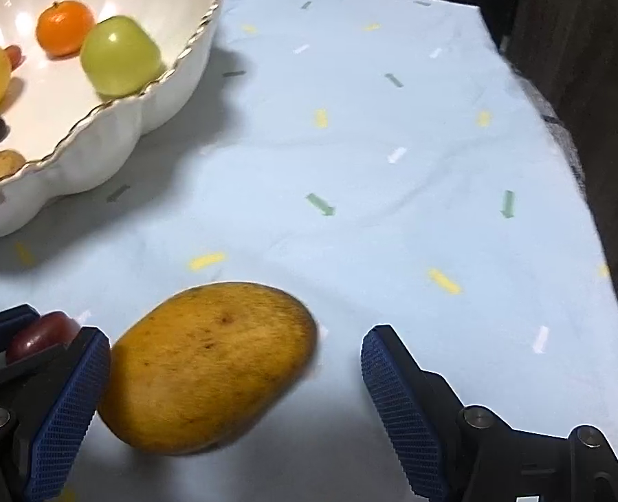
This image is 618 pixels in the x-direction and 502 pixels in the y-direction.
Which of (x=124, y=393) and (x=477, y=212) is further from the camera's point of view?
(x=477, y=212)

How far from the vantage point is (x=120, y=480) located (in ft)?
0.399

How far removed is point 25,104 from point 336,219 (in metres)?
0.215

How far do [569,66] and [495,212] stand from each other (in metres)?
0.286

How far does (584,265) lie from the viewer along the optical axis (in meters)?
0.171

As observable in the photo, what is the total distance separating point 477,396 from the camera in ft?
0.466

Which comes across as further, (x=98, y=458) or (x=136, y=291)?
(x=136, y=291)

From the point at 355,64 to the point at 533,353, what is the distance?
0.660 feet

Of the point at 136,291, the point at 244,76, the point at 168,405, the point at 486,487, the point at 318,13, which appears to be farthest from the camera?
the point at 318,13

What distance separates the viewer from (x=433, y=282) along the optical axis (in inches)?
6.69

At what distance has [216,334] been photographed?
0.124m

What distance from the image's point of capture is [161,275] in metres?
0.168

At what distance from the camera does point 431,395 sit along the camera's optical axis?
0.090 meters

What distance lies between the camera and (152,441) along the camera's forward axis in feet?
0.359

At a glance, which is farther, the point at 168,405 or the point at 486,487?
the point at 168,405

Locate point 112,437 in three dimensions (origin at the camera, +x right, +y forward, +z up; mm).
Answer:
(-67, 130, -69)

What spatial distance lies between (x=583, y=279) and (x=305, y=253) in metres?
0.132

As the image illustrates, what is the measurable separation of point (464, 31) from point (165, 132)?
0.751 feet

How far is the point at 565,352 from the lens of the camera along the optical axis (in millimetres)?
150

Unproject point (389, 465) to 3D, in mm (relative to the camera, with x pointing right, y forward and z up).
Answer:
(30, 130, -73)

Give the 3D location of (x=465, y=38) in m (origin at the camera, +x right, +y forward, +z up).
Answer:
(0.121, 0.269, 0.150)

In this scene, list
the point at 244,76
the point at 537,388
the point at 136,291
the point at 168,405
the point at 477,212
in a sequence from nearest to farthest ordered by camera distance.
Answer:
the point at 168,405 < the point at 537,388 < the point at 136,291 < the point at 477,212 < the point at 244,76

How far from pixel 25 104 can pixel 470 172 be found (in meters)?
0.275
